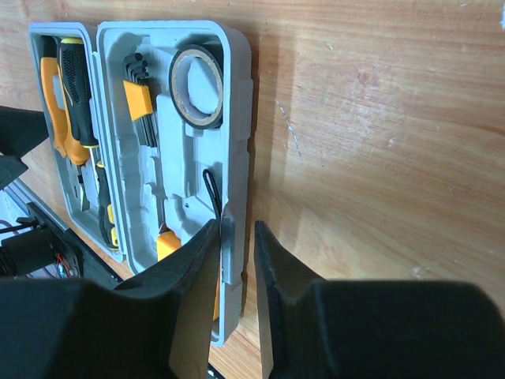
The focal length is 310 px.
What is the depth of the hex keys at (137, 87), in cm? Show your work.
Actual size ≈ 6.0 cm
Edges: (133, 54), (144, 145)
Size in the image = √((144 − 133)² + (145 − 54)²) = 92 px
Depth = focal length × actual size ÷ size in the image = 310 × 6.0 ÷ 92 = 20.2 cm
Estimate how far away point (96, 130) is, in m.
0.243
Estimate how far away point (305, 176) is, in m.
0.152
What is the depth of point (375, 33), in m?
0.114
